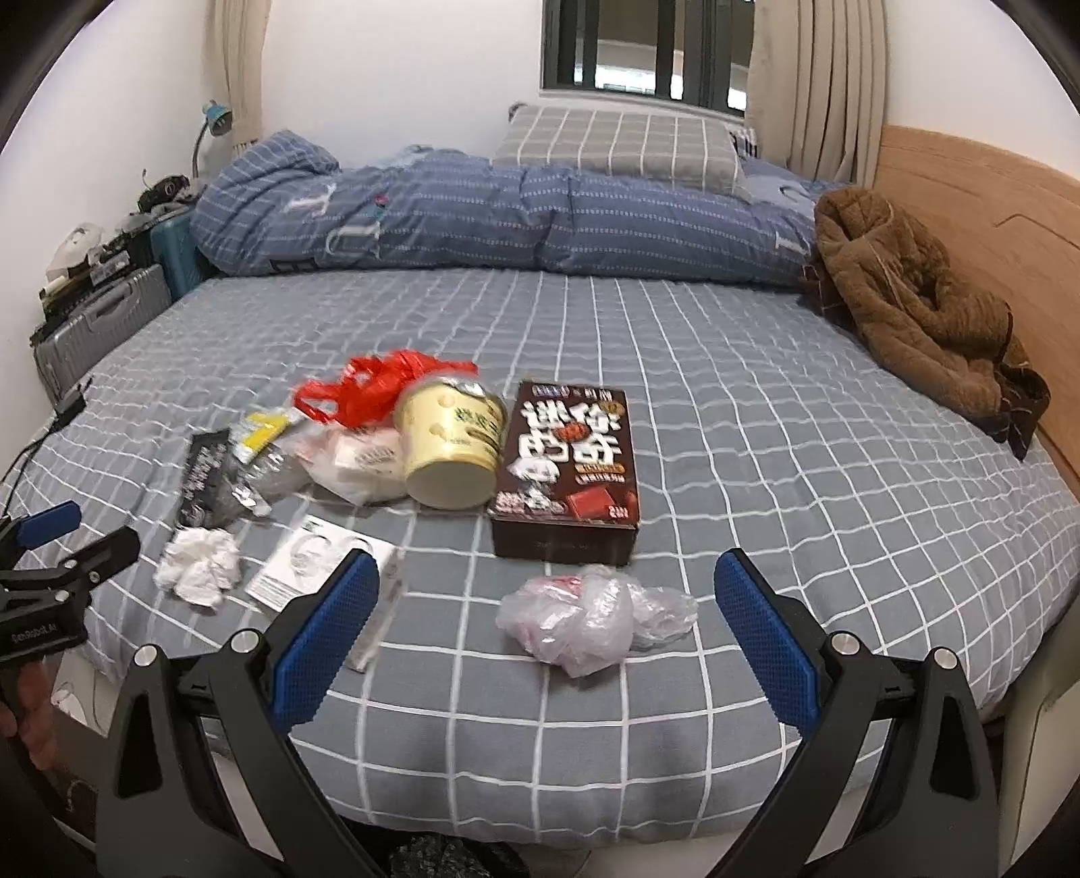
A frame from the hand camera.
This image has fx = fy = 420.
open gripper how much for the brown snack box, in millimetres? 88 mm
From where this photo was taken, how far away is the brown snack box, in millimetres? 267 mm
